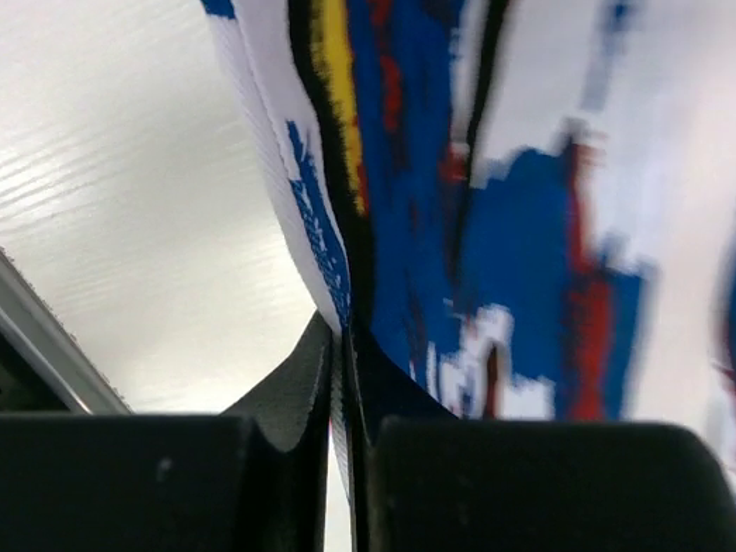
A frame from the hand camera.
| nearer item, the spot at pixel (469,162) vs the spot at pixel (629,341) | spot at pixel (469,162) |
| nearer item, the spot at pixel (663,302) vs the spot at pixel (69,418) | spot at pixel (69,418) |
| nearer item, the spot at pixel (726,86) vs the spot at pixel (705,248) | spot at pixel (726,86) |
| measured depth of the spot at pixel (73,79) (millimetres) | 177 |
